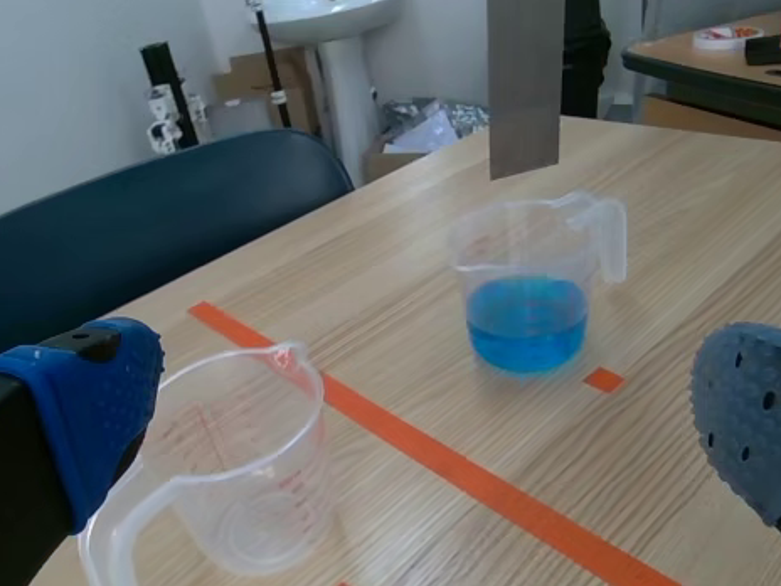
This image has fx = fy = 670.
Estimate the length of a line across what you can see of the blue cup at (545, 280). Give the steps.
Physical size ~ 11.2 cm
Edge pixels: (533, 200), (560, 367)
Size in the image = sqrt((560 - 533)**2 + (367 - 200)**2) = 169 px
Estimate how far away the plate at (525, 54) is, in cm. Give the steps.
Physical size ~ 3.5 cm
Edge pixels: (488, 61), (561, 61)
Size in the image = 561 - 488 = 73 px
Distance = focal length * physical size / size in the image = 670 * 3.5 / 73 = 32.1 cm
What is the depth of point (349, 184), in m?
0.76
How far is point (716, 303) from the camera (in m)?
0.46
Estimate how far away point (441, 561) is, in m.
0.32
